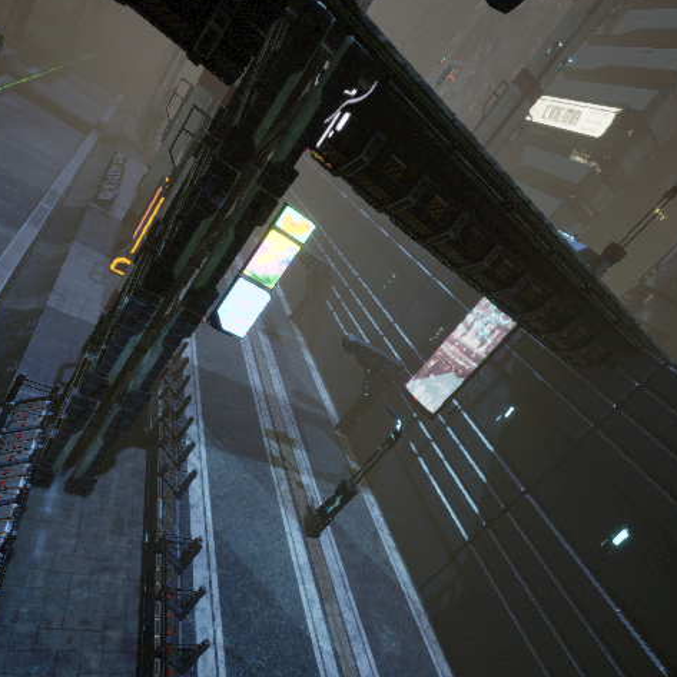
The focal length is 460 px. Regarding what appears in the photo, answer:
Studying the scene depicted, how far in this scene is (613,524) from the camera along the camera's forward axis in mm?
13119

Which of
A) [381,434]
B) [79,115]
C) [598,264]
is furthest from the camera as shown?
[79,115]

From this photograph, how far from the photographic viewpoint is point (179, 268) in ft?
31.0

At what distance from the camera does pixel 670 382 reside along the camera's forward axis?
44.2 ft

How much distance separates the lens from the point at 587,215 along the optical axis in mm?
36869

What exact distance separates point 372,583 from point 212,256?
12.8 meters

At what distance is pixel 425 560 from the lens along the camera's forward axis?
17441mm

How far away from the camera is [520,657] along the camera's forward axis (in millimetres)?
13231

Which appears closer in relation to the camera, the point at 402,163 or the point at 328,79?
the point at 328,79

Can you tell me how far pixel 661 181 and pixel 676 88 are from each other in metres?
6.60

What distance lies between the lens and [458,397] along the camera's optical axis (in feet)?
64.6

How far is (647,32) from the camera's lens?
36.1 meters

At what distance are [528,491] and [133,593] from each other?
12.6 m

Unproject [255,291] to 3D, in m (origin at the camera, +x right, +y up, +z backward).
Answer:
(-1.83, 1.01, -10.31)

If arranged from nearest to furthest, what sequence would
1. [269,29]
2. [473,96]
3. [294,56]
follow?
1. [294,56]
2. [269,29]
3. [473,96]

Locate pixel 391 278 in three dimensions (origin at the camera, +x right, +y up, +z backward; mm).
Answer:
(3129, 3437, -27148)

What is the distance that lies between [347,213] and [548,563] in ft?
91.2

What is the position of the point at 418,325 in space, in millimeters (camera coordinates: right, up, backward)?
(4164, 591, -23726)

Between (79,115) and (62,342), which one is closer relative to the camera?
(62,342)

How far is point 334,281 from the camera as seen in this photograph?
32.2 metres

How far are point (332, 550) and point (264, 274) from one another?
1087 centimetres

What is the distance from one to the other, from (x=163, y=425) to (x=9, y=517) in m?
5.19
